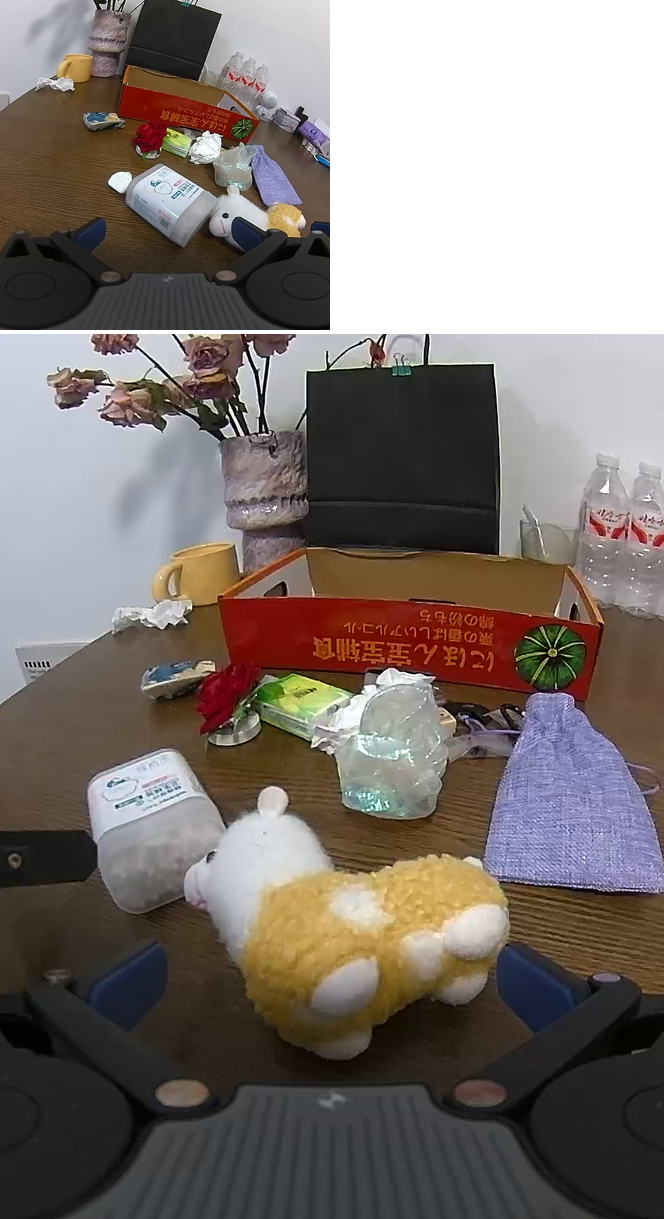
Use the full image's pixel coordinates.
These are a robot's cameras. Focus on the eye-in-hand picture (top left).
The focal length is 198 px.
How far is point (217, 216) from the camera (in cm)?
21.2
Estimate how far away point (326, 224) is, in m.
0.184
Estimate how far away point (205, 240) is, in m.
0.218
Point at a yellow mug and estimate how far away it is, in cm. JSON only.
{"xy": [76, 67], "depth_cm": 47.3}
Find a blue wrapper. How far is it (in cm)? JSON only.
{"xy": [102, 120], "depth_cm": 31.8}
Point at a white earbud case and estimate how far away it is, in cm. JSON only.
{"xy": [120, 181], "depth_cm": 23.4}
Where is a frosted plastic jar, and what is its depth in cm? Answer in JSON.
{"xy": [170, 202], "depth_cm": 18.9}
